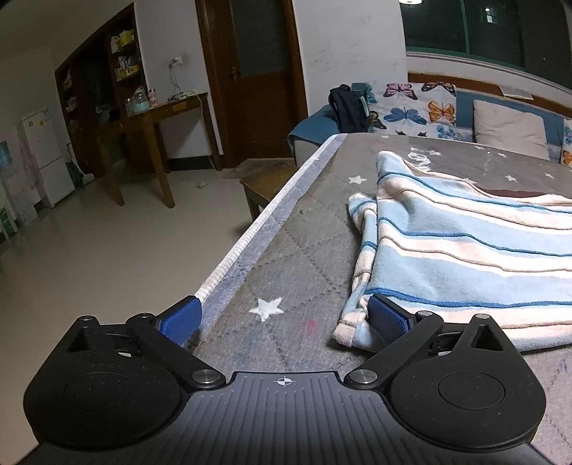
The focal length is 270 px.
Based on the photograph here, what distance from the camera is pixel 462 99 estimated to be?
4.282ft

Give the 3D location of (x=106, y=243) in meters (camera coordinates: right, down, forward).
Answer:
(-1.348, 0.059, 1.695)

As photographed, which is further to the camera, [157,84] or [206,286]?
[157,84]

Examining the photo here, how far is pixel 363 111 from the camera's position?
1195 mm

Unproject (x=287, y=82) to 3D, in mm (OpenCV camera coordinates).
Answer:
(24, -1336, 2072)

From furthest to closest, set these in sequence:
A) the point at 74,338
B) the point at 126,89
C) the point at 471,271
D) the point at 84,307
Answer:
1. the point at 126,89
2. the point at 84,307
3. the point at 471,271
4. the point at 74,338

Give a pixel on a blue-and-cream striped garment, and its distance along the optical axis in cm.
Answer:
(465, 250), 16.7 cm

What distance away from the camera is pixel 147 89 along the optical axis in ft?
7.471

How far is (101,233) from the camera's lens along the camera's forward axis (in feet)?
6.071

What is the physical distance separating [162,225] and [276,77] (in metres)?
1.582

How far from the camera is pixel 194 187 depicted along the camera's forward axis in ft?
7.418

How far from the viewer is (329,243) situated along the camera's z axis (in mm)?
232

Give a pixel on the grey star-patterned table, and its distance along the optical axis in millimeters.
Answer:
(286, 265), 216 millimeters

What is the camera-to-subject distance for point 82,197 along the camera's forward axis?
2.842 m

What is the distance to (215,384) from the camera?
0.194 ft

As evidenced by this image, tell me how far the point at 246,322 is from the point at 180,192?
2289mm

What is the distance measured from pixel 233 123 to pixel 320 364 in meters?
2.547

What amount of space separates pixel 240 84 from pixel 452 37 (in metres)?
2.130

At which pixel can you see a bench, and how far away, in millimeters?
(265, 182), 1074 millimeters

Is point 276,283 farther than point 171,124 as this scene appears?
No

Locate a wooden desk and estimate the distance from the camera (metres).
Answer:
[157,118], 1.686 metres
